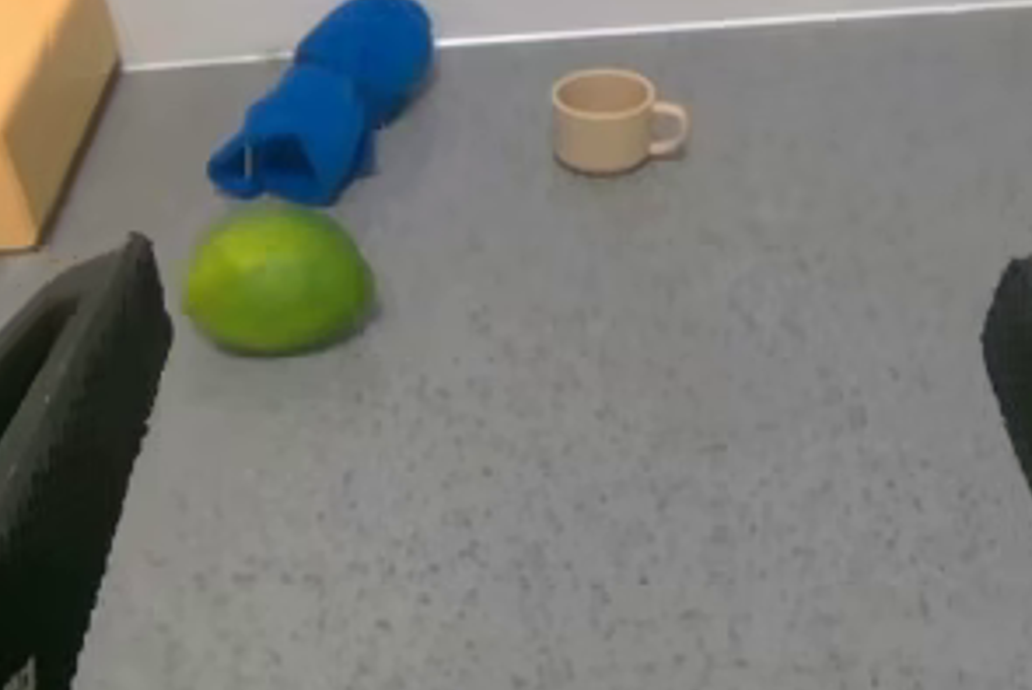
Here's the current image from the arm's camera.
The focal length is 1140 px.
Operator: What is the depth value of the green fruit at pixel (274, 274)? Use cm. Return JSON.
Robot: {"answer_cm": 49.2}
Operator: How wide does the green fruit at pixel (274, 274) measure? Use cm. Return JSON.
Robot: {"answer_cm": 8.2}
